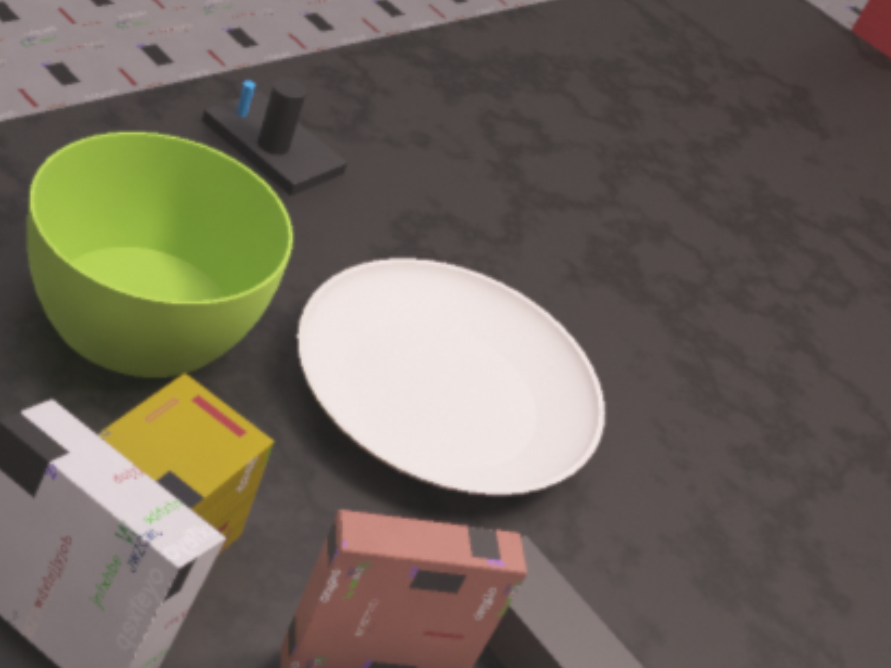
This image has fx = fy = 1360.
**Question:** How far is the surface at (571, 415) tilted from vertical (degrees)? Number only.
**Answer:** 59

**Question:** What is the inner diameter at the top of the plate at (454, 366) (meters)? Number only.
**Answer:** 0.219

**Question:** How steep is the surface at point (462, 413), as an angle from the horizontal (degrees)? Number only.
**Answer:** 0

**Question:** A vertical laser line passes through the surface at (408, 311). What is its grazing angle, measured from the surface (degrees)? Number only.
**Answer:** 67

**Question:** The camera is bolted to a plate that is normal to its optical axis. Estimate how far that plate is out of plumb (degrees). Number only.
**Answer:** 40

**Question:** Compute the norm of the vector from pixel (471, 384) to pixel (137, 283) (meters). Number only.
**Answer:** 0.252

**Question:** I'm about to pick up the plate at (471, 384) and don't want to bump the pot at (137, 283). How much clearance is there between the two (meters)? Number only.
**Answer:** 0.029

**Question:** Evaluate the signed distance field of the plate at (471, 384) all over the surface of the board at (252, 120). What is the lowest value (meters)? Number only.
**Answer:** 0.114

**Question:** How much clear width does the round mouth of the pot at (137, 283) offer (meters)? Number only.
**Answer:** 0.169

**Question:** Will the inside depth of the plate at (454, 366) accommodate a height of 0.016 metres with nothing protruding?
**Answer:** yep

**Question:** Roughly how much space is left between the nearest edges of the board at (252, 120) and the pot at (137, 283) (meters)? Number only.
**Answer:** 0.120

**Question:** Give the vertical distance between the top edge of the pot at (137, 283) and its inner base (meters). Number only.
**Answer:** 0.087

